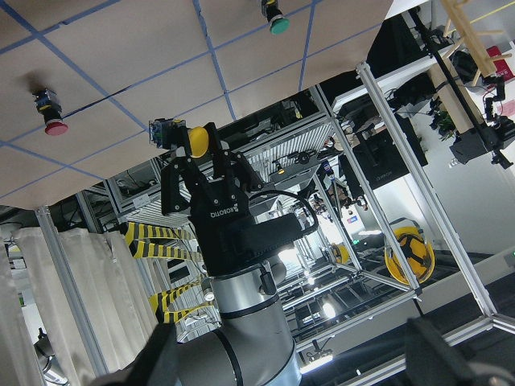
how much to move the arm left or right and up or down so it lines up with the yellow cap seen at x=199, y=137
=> left by 8.6 centimeters, up by 9.6 centimeters
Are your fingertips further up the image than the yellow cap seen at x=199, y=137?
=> no
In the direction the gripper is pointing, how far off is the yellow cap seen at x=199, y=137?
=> around 30.4 centimeters
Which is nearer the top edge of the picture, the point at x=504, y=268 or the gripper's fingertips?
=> the point at x=504, y=268
